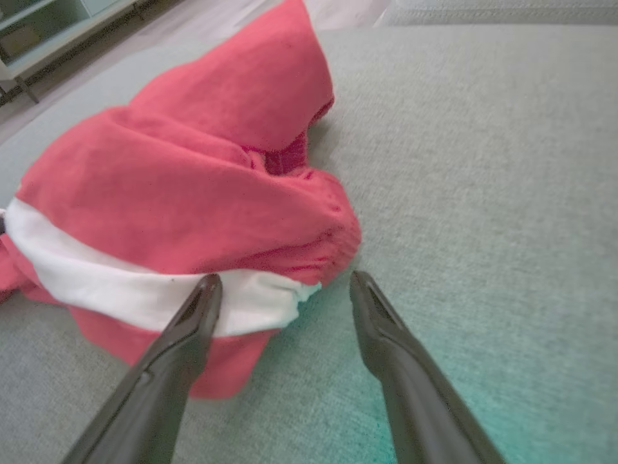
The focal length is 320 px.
The range from the camera to point (554, 48) is 0.22 meters.
Weighing point (209, 162) against point (489, 174) for camera distance, the nearer is point (209, 162).
Along the camera's viewing axis, point (185, 334) is 0.08 meters out.
Of point (201, 242) and point (447, 96), the lower depth value goes to point (201, 242).
As far as I can tell, point (154, 365) is 0.07 meters from the camera.
Measured point to point, point (554, 48) and point (447, 96) are 0.09 meters apart.
The distance of point (201, 242) from point (185, 334) is about 0.03 meters.
